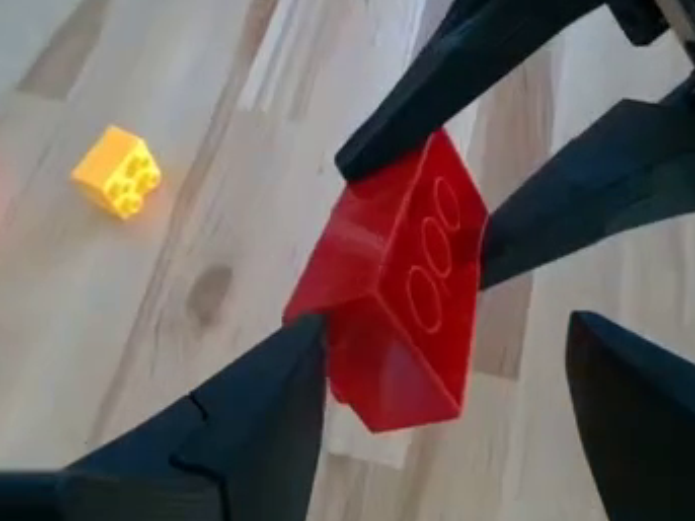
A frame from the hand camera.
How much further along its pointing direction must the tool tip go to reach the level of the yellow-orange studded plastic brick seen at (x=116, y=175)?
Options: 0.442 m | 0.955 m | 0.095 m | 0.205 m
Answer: 0.205 m
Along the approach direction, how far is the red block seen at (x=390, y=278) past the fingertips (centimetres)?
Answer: 1.0 cm
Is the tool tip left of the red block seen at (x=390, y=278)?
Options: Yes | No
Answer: No
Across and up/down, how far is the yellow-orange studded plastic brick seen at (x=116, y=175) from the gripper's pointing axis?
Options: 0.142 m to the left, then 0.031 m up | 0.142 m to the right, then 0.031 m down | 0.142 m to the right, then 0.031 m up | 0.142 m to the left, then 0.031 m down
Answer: 0.142 m to the left, then 0.031 m down
